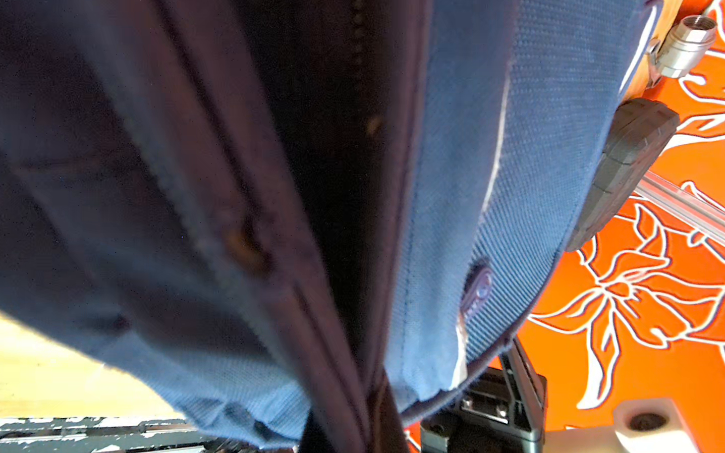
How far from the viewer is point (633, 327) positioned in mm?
657

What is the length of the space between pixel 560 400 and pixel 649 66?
21.15 inches

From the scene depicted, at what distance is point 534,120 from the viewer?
0.097 metres

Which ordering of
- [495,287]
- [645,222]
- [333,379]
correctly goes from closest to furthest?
[333,379] → [495,287] → [645,222]

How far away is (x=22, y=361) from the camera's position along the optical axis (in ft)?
0.624

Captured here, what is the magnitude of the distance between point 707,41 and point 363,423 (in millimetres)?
616

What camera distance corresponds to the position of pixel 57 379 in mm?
212

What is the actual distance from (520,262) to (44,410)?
29.8cm

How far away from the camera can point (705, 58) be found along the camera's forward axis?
1.550ft

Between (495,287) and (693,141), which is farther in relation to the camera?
(693,141)

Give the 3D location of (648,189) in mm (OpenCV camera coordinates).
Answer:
(578, -74, 707)

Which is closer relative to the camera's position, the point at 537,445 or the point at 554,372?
the point at 537,445

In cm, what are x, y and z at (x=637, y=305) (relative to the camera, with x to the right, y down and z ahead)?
(50.8, 13.4, 66.5)

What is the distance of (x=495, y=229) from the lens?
111mm

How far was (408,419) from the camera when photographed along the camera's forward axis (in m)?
0.124

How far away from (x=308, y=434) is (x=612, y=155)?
558mm

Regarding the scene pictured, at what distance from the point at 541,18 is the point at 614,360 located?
0.753 m

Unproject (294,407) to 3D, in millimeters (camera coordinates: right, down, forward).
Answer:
(-19, 45, 96)

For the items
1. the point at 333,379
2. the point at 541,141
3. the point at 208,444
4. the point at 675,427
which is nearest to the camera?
the point at 333,379

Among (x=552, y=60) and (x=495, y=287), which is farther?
(x=495, y=287)

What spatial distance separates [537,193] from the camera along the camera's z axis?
0.117 meters

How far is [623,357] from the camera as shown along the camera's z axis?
64.9 cm

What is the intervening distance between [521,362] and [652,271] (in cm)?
62.0
